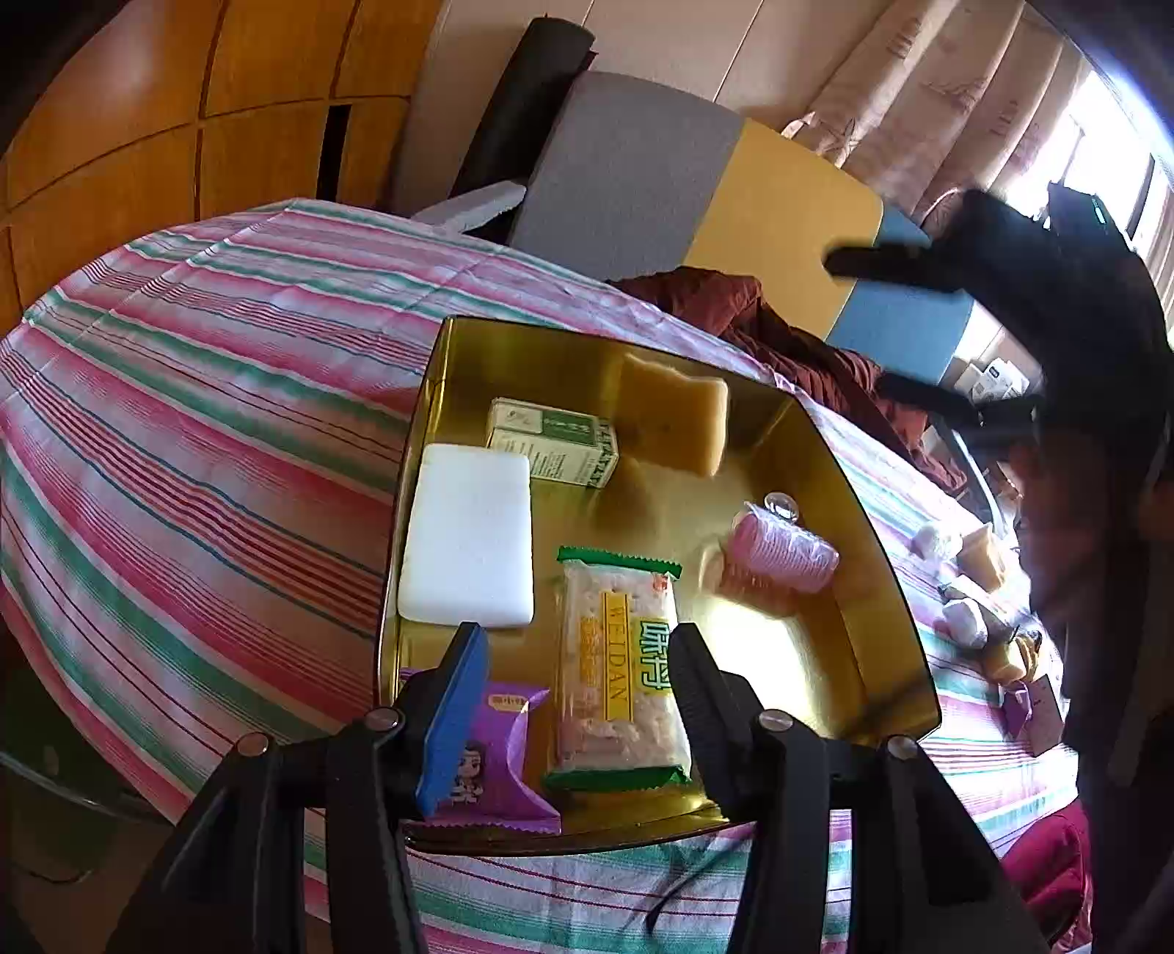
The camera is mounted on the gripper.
* **gripper opening for the box at 569,448:** 0.041 m
* **camera range to the striped bedspread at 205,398:** 0.217 m
* **the box at 569,448 span:** 0.072 m
* **closest to lens, the box at 569,448 or the white foam block:** the white foam block
